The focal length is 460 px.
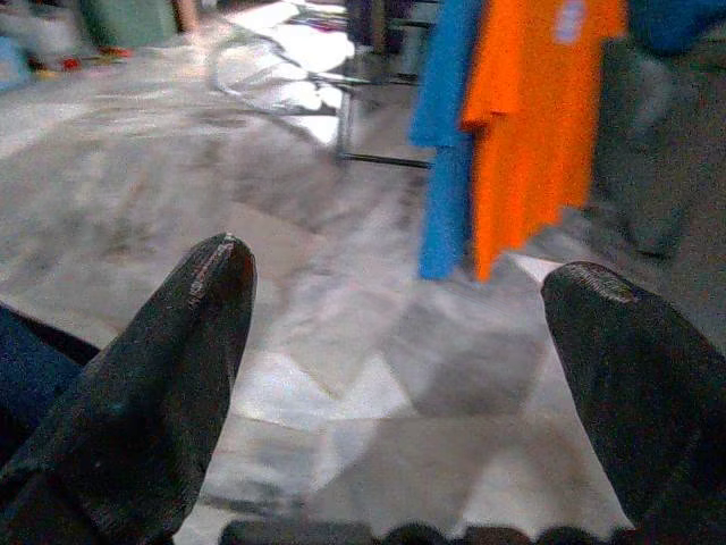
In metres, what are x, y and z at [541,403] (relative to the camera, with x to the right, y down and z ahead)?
(0.336, 0.254, 0.861)

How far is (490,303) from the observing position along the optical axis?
1.033 m

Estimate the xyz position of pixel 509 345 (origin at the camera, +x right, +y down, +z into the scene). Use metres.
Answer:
(0.305, 0.160, 0.950)

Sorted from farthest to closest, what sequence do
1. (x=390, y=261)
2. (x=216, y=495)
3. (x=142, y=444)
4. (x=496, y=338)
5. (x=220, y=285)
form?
(x=390, y=261) → (x=496, y=338) → (x=216, y=495) → (x=220, y=285) → (x=142, y=444)

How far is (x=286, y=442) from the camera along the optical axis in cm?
80.3

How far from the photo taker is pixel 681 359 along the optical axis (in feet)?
0.216

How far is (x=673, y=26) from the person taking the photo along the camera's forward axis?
3.135 ft

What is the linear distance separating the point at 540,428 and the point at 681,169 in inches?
24.39

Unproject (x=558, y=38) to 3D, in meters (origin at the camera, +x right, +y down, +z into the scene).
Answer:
(0.352, -0.415, 0.820)

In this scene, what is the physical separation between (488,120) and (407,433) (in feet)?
1.834

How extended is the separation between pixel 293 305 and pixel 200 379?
96.9 cm

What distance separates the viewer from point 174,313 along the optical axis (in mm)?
69

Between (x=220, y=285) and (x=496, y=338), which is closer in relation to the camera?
(x=220, y=285)

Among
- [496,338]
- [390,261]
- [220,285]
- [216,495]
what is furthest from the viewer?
[390,261]

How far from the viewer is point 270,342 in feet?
3.130

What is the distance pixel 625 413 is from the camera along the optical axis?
74mm

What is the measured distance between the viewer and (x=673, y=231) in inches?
39.46

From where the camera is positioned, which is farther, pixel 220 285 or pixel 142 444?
pixel 220 285

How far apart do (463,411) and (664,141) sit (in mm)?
760

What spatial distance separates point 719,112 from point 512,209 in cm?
40.1

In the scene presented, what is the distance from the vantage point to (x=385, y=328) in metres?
0.980

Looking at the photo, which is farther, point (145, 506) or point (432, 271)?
point (432, 271)

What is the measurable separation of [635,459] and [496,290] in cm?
103.1
